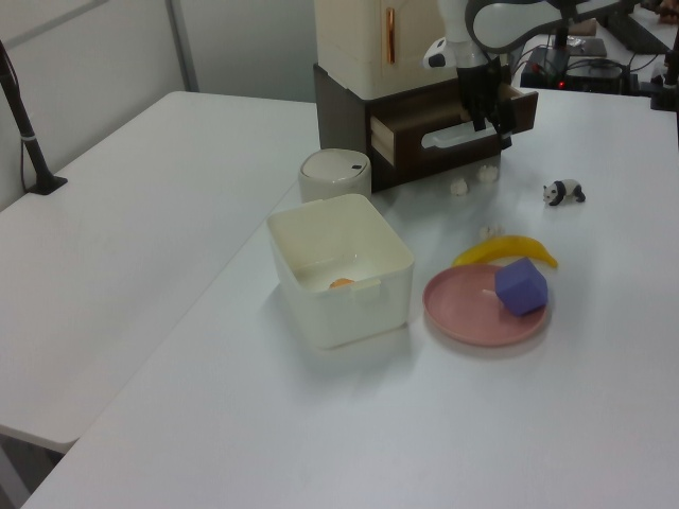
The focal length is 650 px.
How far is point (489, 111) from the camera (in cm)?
115.0
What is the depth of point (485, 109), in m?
1.147
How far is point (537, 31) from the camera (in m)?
0.922
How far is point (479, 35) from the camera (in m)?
0.951
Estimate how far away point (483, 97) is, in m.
1.142
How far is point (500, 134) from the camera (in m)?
1.149
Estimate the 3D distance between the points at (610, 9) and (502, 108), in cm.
26.2
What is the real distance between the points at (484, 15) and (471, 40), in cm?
12.9
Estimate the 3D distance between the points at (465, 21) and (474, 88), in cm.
12.2
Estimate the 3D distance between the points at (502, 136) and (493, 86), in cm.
9.2
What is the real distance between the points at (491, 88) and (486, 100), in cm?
2.6
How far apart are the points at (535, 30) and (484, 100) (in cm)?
22.9
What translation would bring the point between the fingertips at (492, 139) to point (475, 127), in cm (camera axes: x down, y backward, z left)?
-2.7, -2.6, 2.6
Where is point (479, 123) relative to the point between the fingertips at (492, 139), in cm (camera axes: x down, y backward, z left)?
-3.5, -2.4, 2.1
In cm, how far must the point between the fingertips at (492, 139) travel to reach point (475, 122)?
5.0
